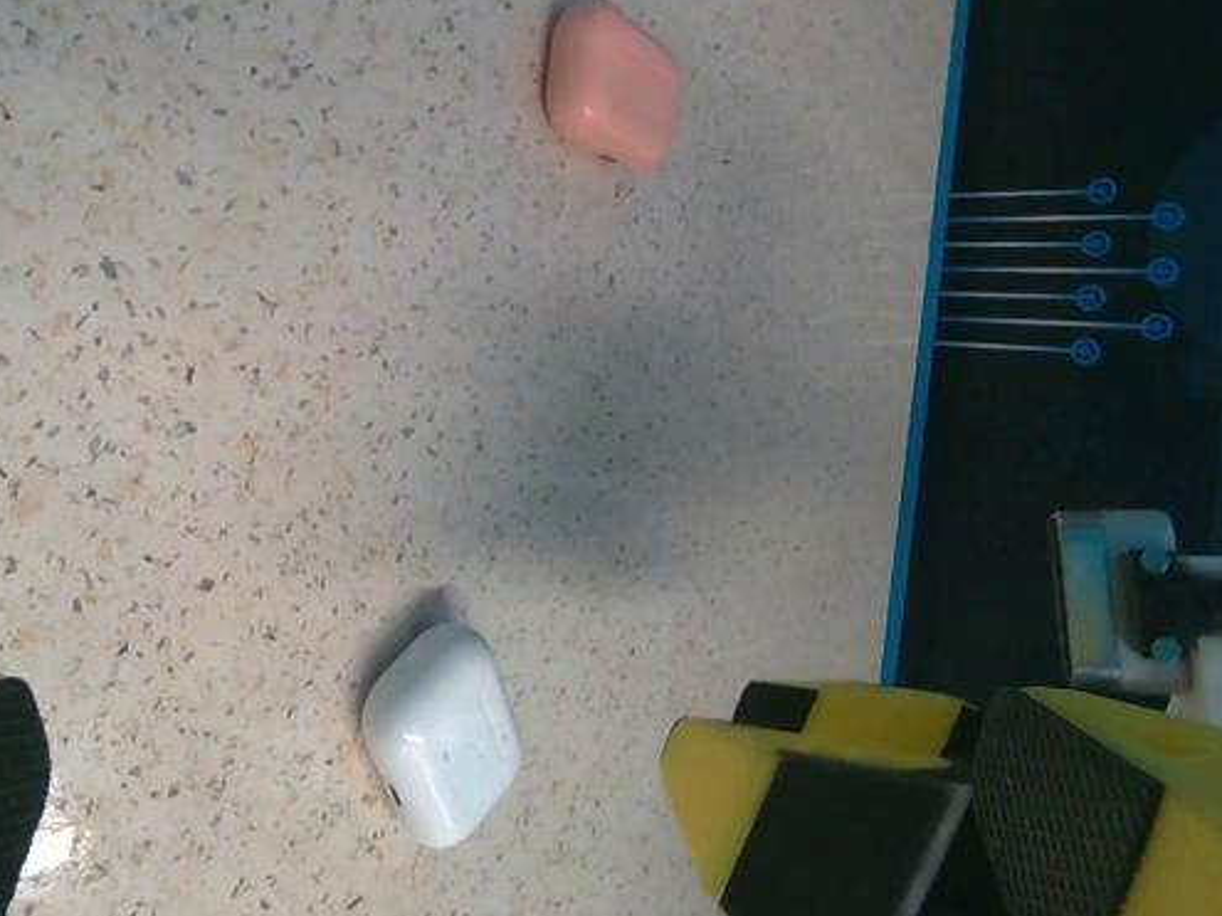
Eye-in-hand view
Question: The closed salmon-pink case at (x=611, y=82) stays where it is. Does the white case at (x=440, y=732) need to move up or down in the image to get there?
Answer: Up.

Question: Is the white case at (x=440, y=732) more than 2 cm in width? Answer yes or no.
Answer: Yes.

